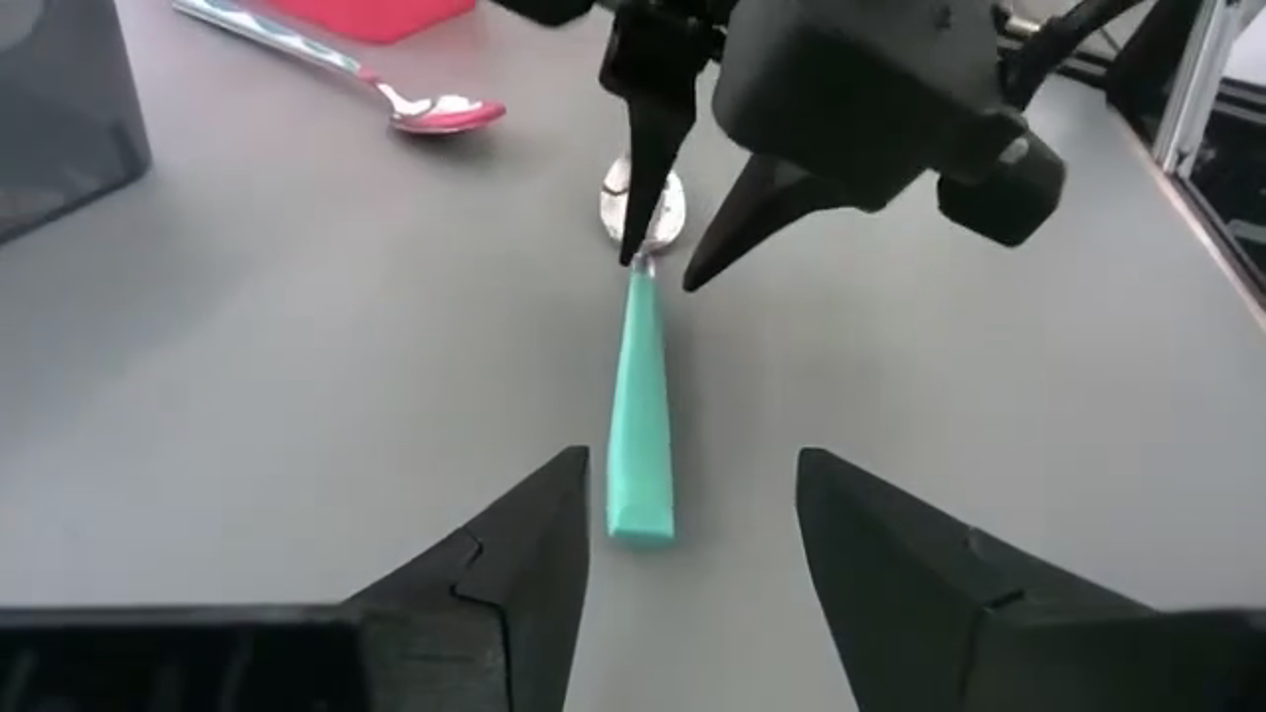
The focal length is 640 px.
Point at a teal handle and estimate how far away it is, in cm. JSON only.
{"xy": [639, 447], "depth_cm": 18.7}
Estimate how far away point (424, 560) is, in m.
0.066
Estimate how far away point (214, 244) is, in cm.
22.9
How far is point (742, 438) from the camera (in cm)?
21.8
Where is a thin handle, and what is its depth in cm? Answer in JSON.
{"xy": [313, 56], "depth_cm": 31.3}
